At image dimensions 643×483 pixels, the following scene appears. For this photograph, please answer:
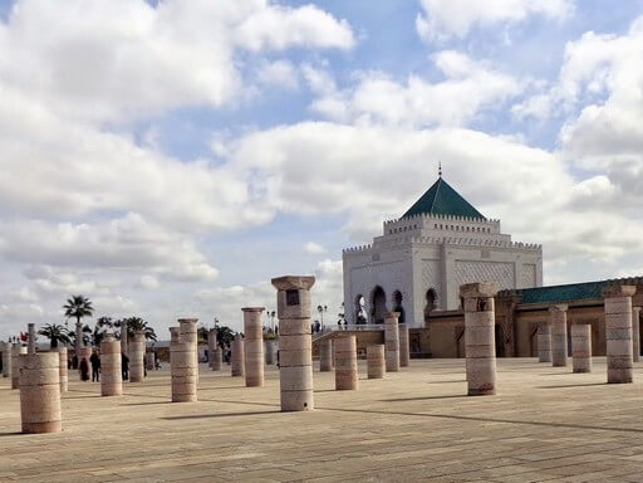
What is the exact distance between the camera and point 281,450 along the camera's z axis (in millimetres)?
8234

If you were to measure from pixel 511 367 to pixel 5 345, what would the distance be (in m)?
25.5

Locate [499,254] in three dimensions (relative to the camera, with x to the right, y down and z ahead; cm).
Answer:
(1222, 91, 6405)

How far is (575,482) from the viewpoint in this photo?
6.14 metres

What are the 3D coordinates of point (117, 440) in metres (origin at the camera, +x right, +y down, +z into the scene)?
(-2.14, 2.09, 9.58)

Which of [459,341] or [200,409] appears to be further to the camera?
[459,341]

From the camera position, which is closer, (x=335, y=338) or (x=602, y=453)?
(x=602, y=453)

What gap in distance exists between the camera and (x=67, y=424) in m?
12.0

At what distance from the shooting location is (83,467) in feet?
24.7

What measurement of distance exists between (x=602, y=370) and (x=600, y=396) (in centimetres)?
1062

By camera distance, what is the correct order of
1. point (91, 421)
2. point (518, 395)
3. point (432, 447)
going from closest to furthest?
point (432, 447) < point (91, 421) < point (518, 395)

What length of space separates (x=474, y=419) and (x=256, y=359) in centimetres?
1215

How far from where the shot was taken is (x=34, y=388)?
10861mm

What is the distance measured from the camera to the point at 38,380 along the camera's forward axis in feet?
35.7

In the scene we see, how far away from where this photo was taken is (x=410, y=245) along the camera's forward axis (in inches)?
2354

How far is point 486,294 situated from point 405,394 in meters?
2.26

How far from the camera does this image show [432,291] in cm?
6085

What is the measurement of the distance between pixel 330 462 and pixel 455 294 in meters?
53.8

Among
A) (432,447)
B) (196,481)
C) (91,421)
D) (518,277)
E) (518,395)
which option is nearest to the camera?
(196,481)

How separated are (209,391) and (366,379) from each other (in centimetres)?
554

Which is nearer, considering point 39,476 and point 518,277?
point 39,476

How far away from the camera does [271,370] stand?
3536cm

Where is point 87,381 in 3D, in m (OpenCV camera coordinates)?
(-7.51, 4.49, 29.26)
